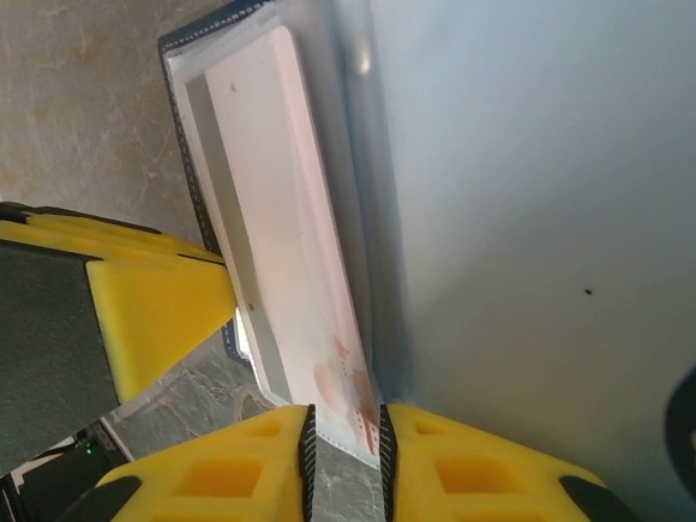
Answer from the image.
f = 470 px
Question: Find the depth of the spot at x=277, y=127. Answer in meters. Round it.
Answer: 0.09 meters

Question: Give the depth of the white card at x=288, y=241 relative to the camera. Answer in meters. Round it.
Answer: 0.10 meters

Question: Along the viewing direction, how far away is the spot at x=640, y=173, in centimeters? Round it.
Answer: 6 centimeters

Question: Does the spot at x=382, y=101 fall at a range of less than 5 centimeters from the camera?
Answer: no

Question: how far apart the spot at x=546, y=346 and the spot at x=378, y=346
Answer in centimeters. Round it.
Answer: 4 centimeters

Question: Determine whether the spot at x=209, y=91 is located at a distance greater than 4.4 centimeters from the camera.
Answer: yes

